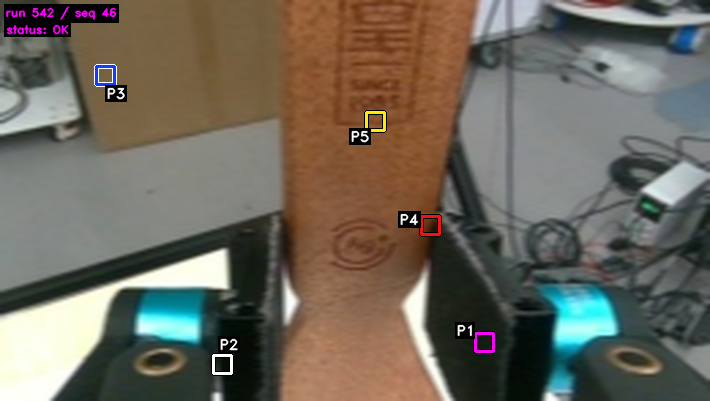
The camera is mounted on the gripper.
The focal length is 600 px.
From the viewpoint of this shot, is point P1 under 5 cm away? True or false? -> false
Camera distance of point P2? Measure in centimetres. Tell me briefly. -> I'd estimate 7.6 cm.
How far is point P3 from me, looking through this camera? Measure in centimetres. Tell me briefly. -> It's about 167.5 cm away.
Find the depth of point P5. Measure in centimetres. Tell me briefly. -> Approximately 9.3 cm.
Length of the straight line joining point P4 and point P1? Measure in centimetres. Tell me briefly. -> That's roughly 3.0 cm.
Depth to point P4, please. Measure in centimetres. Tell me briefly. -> Looks like 10.9 cm.
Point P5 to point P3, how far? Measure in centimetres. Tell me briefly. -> Close to 177.5 cm.
